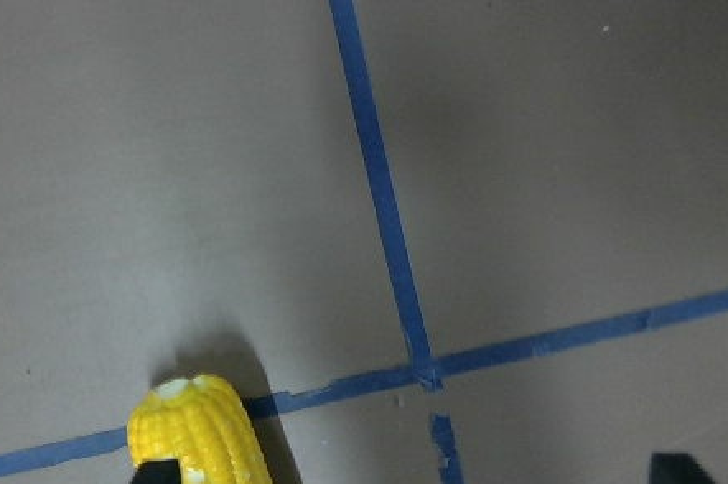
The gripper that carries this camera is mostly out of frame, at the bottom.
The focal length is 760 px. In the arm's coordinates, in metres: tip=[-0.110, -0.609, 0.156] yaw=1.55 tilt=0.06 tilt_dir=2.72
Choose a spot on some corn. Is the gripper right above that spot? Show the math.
Corn: at (193, 420)
Where the gripper would land: (372, 306)
Gap right in the picture ≈ -0.072 m
Gap up in the picture ≈ -0.035 m
Picture right, in the arm's axes = (cos(yaw), sin(yaw)) = (cos(1.55), sin(1.55)) = (0.021, 1.000)
Picture up, in the arm's axes = (-sin(yaw), cos(yaw)) = (-1.000, 0.021)
Move = gap right · picture right + gap up · picture up = -0.072 · (0.021, 1.000) + (-0.035) · (-1.000, 0.021) = (0.033, -0.073) m
New position = tip + move = (-0.110, -0.609) + (0.033, -0.073) = (-0.077, -0.682) m
Distance to move = √(0.033² + (-0.073)²) = 0.080 m
Lined up (within 0.02 m)? 0.080 ≥ 0.02, so no
